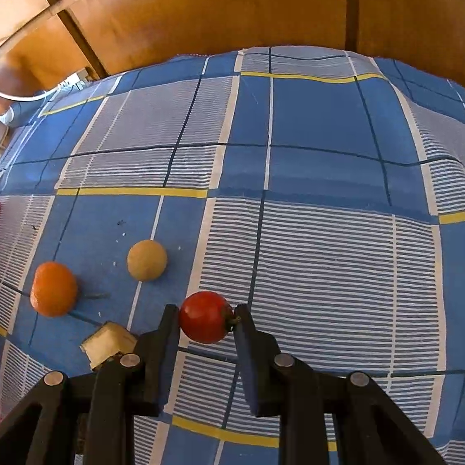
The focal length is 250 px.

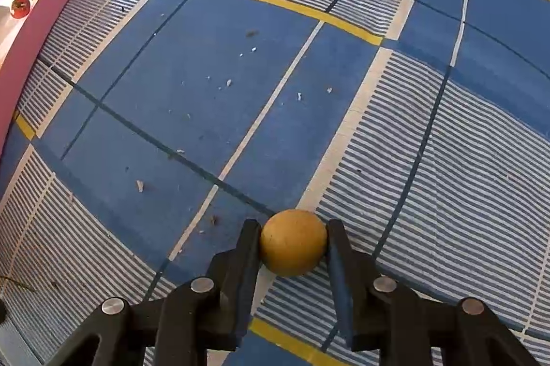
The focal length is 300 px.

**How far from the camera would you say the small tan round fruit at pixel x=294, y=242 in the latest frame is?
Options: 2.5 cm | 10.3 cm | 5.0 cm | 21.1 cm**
10.3 cm

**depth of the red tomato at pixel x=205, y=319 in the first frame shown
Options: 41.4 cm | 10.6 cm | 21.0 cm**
10.6 cm

